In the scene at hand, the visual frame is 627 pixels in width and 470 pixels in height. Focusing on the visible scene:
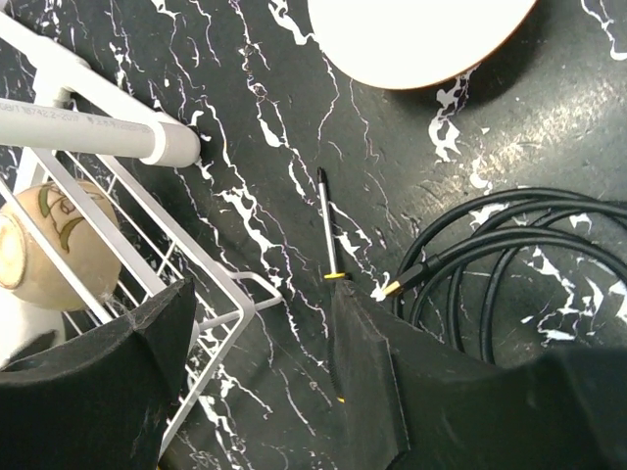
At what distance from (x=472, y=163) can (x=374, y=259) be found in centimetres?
8.4

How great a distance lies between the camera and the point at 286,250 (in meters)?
0.32

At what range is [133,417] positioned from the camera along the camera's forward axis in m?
0.08

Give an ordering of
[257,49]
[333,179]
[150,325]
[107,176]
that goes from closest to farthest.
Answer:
[150,325], [333,179], [257,49], [107,176]

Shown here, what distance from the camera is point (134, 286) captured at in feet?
1.32

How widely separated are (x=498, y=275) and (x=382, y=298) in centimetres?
7.3

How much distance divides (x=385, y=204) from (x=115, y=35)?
0.31m

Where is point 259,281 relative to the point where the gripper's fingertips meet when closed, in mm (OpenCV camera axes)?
(-24, 17, 179)

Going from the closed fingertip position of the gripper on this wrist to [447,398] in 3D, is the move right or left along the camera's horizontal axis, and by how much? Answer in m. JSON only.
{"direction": "right", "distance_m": 0.034}

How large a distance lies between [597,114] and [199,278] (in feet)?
0.97

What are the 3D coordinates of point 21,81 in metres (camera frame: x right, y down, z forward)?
(-0.347, -0.182, 0.477)

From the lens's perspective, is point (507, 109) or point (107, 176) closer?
point (507, 109)

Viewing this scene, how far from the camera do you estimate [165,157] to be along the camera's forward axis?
0.31 metres

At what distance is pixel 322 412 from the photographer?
311 mm

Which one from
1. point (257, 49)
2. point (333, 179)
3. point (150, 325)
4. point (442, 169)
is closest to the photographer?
point (150, 325)

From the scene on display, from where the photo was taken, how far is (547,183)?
0.775ft

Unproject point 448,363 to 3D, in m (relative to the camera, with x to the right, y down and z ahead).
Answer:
(0.023, 0.022, 0.074)

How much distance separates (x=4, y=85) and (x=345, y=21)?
48.3 cm

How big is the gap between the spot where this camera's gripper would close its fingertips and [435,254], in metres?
0.15

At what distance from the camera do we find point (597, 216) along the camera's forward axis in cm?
22.6

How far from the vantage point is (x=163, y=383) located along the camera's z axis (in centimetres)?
10.4

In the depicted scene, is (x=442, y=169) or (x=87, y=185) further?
(x=87, y=185)

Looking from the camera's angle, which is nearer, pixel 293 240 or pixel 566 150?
pixel 566 150

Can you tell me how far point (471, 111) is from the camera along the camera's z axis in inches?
9.89

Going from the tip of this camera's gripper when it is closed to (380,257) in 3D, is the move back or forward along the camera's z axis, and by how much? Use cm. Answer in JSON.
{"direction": "forward", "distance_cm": 13.4}

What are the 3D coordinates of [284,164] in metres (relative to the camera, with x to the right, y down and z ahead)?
(-0.022, -0.052, 0.312)

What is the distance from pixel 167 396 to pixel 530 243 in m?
0.20
